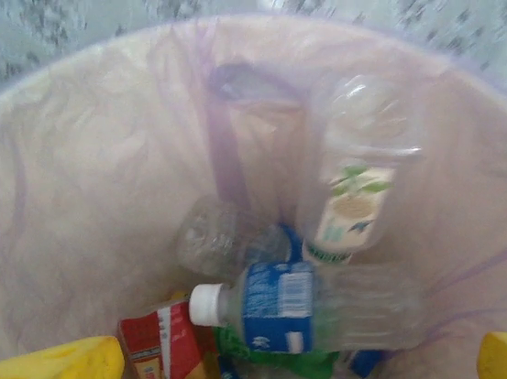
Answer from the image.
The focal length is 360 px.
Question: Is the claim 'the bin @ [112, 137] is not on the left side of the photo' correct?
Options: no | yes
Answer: no

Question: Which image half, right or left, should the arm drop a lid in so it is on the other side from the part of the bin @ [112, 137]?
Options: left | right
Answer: right

